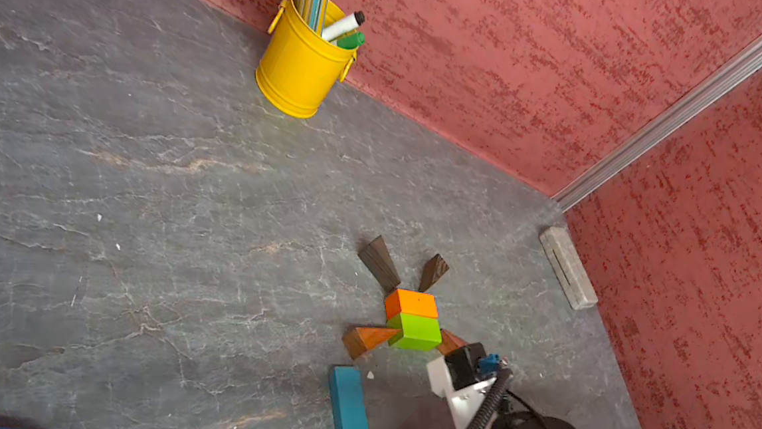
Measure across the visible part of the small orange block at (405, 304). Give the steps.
True span ≈ 6.5 cm
Opposite edges: (385, 306), (435, 302)
Apparent span = √((435 - 385)² + (306 - 302)²) = 50 px
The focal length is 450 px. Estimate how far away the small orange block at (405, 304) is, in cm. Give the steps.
Depth = focal length · true span / apparent span = 450 · 6.5 / 50 = 58.5 cm
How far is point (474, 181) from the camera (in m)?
0.86
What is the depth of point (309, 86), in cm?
58.2
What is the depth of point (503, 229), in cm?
84.8
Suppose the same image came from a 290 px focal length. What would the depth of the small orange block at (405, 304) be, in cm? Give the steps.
Depth = focal length · true span / apparent span = 290 · 6.5 / 50 = 37.7 cm
